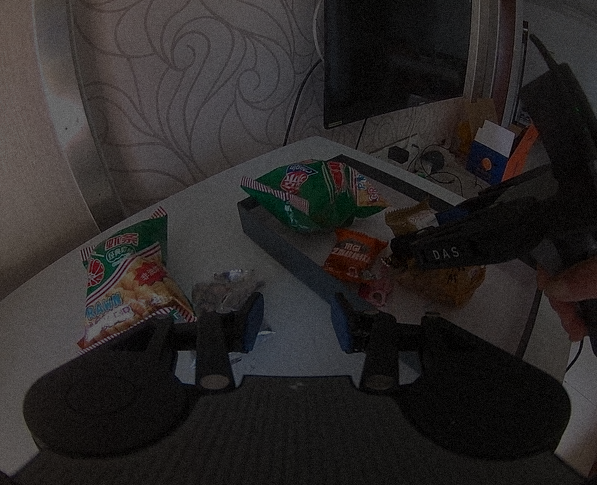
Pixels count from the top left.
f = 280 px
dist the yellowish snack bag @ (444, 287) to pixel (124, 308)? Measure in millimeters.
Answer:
Around 257 millimetres
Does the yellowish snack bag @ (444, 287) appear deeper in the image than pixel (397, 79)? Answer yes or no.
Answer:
No
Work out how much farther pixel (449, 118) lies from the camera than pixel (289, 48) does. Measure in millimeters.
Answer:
Around 739 millimetres
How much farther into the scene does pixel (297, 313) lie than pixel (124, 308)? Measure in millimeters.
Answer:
Around 58 millimetres
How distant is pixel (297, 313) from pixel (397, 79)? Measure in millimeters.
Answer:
Around 717 millimetres
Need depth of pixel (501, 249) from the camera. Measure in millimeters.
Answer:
Around 107 millimetres
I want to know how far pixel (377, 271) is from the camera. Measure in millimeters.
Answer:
Around 247 millimetres
